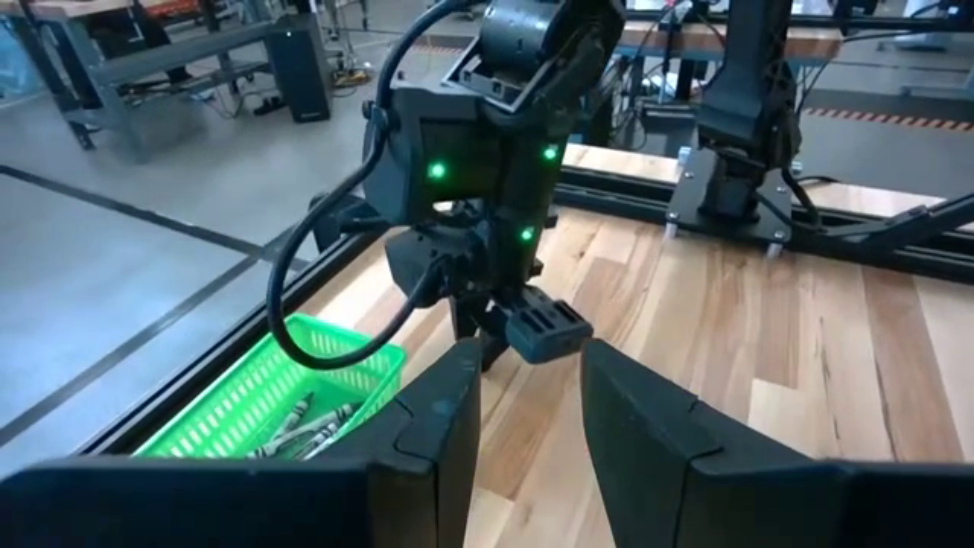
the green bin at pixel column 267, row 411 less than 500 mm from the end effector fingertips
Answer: Yes
